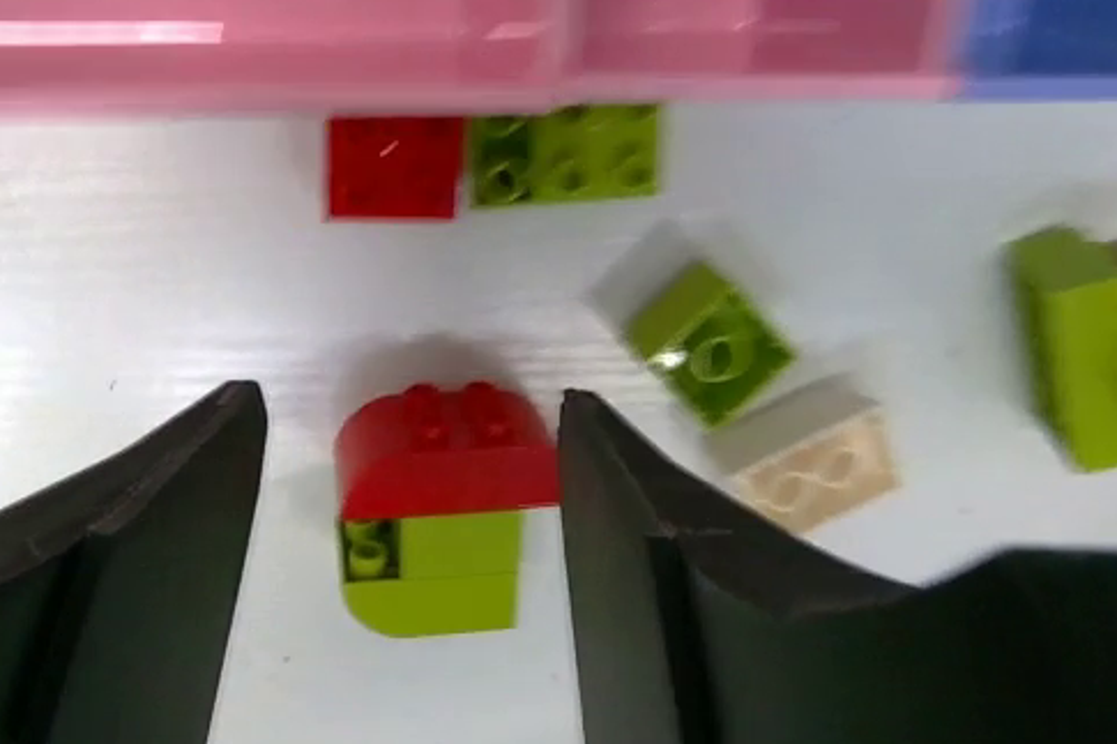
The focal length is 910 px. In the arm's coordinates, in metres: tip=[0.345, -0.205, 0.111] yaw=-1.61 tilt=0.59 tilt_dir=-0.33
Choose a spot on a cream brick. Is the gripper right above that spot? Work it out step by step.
Cream brick: pixel (811, 459)
Going straight down, the gripper lands at: (346, 261)
Offset right in the picture ≈ 0.129 m
Offset up in the picture ≈ -0.058 m
Picture right, in the arm's axes = (cos(yaw), sin(yaw)) = (cos(-1.61), sin(-1.61)) = (-0.039, -0.999)
Picture up, in the arm's axes = (-sin(yaw), cos(yaw)) = (0.999, -0.039)
Move = offset right * picture right + offset up * picture up = 0.129 * (-0.039, -0.999) + (-0.058) * (0.999, -0.039) = (-0.063, -0.127) m
Target = tip + move = (0.345, -0.205) + (-0.063, -0.127) = (0.282, -0.332) m
Distance to move = sqrt((-0.063)^2 + (-0.127)^2) = 0.142 m
Lined up (within 0.02 m)? 0.142 >= 0.02, so no
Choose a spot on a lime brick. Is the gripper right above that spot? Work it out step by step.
Lime brick: pixel (565, 155)
Going straight down, the gripper lands at: (346, 261)
Offset right in the picture ≈ 0.050 m
Offset up in the picture ≈ 0.030 m
Picture right, in the arm's axes = (cos(yaw), sin(yaw)) = (cos(-1.61), sin(-1.61)) = (-0.039, -0.999)
Picture up, in the arm's axes = (-sin(yaw), cos(yaw)) = (0.999, -0.039)
Move = offset right * picture right + offset up * picture up = 0.050 * (-0.039, -0.999) + 0.030 * (0.999, -0.039) = (0.028, -0.051) m
Target = tip + move = (0.345, -0.205) + (0.028, -0.051) = (0.373, -0.256) m
Distance to move = sqrt(0.028^2 + (-0.051)^2) = 0.058 m
Lined up (within 0.02 m)? 0.058 >= 0.02, so no
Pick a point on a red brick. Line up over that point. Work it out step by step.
Red brick: pixel (392, 169)
Going straight down, the gripper lands at: (346, 261)
Offset right in the picture ≈ 0.009 m
Offset up in the picture ≈ 0.027 m
Picture right, in the arm's axes = (cos(yaw), sin(yaw)) = (cos(-1.61), sin(-1.61)) = (-0.039, -0.999)
Picture up, in the arm's axes = (-sin(yaw), cos(yaw)) = (0.999, -0.039)
Move = offset right * picture right + offset up * picture up = 0.009 * (-0.039, -0.999) + 0.027 * (0.999, -0.039) = (0.027, -0.010) m
Target = tip + move = (0.345, -0.205) + (0.027, -0.010) = (0.372, -0.215) m
Distance to move = sqrt(0.027^2 + (-0.010)^2) = 0.029 m
Lined up already (within 0.02 m)? 0.029 >= 0.02, so no
